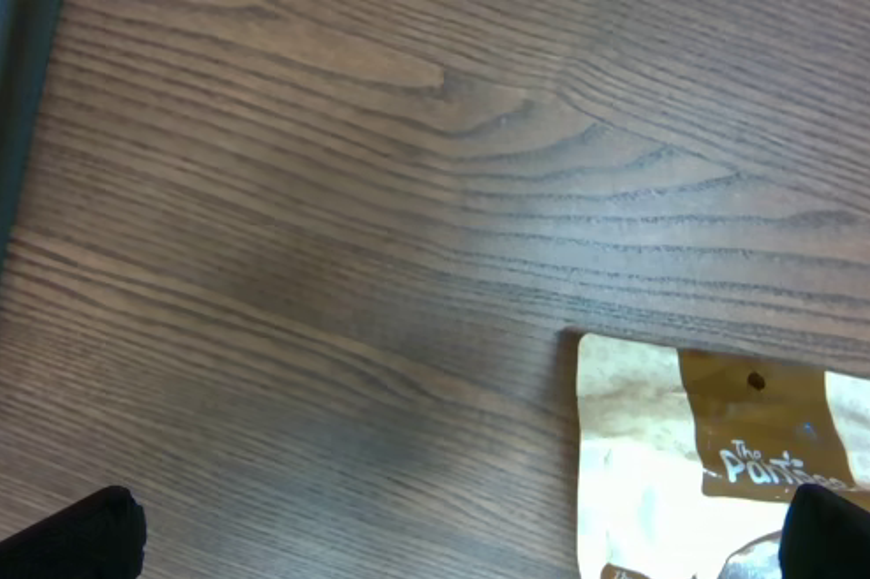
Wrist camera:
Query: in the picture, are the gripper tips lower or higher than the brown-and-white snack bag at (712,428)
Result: Lower
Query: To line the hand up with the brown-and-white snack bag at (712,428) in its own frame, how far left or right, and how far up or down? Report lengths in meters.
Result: 0.113 m to the right; 0.076 m down
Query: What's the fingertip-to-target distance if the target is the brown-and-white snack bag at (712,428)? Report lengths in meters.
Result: Approximately 0.186 m
